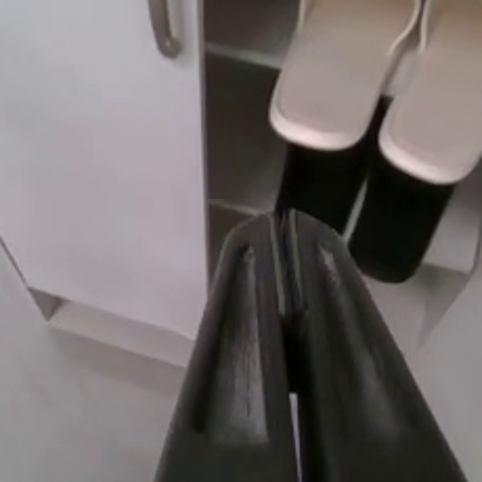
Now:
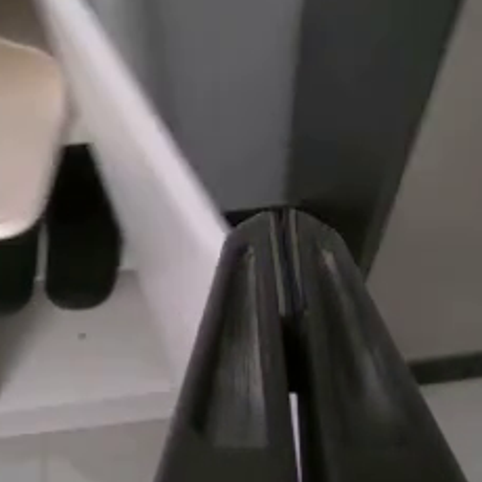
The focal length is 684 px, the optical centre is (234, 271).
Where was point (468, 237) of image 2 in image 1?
out of view
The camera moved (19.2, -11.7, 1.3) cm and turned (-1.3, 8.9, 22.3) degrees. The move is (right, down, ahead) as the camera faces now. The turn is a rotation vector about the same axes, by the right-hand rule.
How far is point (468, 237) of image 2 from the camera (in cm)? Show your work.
In image 1: out of view, so can't triangulate
Depth: about 50.1 cm
